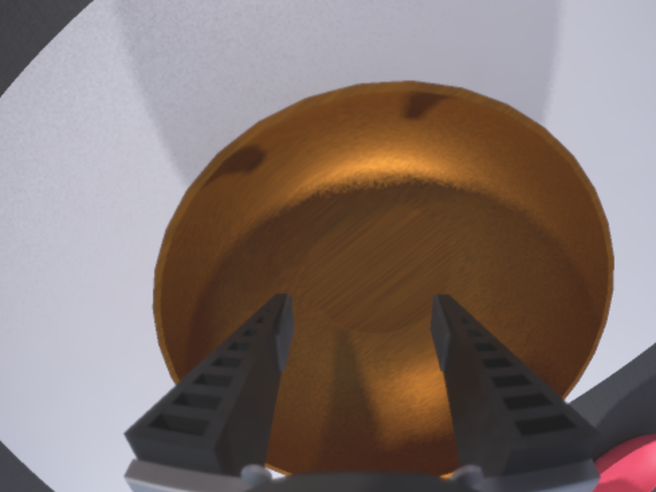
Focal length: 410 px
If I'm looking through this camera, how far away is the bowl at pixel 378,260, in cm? Approximately 19.6 cm
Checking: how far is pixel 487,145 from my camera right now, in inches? Approximately 5.7 in
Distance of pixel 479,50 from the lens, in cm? Approximately 16.2 cm
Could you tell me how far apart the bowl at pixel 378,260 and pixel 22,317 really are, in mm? Approximately 236 mm
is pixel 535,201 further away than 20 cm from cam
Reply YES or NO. NO
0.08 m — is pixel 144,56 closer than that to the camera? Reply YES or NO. NO
